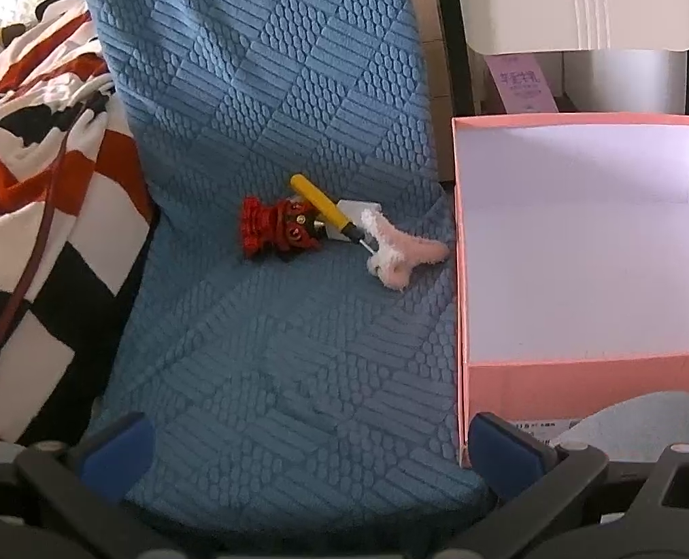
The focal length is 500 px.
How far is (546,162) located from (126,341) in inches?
20.19

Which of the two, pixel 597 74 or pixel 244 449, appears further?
pixel 597 74

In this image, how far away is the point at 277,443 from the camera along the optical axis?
406 millimetres

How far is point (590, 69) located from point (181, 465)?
4.610 feet

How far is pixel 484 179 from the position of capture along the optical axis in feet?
1.805

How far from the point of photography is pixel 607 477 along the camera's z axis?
0.261 feet

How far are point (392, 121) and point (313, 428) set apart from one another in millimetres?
344

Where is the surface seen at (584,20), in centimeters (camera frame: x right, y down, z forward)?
(26.3, -28.4, 45.4)

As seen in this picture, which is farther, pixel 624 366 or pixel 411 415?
pixel 411 415

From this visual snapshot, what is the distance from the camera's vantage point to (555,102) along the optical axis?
49.23 inches

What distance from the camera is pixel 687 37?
1.432ft

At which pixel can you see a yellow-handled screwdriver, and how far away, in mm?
(324, 207), 571 mm

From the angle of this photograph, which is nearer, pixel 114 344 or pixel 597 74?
pixel 114 344

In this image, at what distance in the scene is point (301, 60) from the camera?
1.700ft

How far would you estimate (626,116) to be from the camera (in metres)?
0.470

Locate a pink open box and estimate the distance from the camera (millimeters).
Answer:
(644,363), 266 millimeters

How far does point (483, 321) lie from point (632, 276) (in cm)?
17.1

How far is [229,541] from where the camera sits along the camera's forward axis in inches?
14.00

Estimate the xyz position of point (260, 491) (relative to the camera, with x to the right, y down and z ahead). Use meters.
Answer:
(-0.066, 0.169, 0.376)
